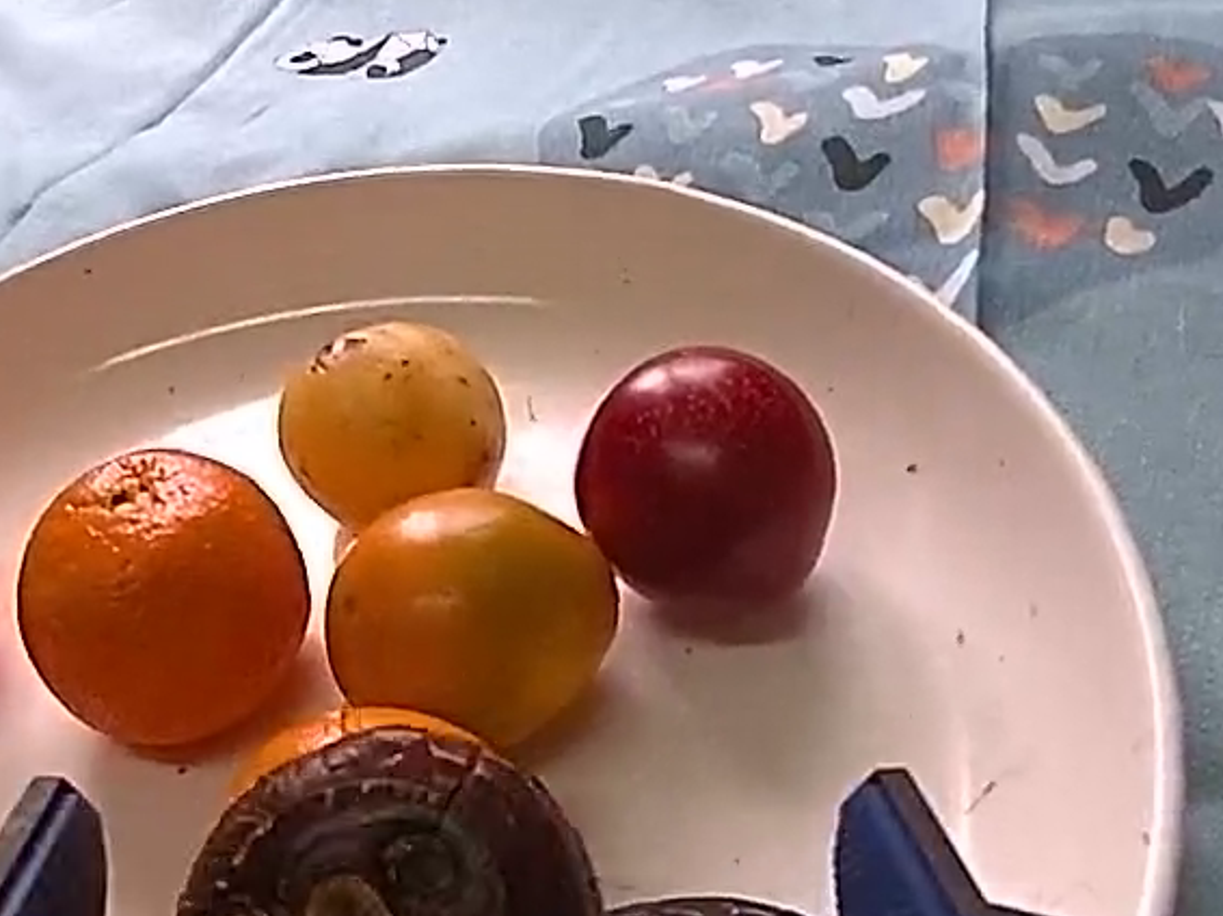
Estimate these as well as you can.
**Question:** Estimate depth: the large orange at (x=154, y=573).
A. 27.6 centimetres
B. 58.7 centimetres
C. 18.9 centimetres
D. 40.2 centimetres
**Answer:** C. 18.9 centimetres

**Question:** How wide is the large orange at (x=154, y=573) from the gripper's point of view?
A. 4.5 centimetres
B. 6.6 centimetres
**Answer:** A. 4.5 centimetres

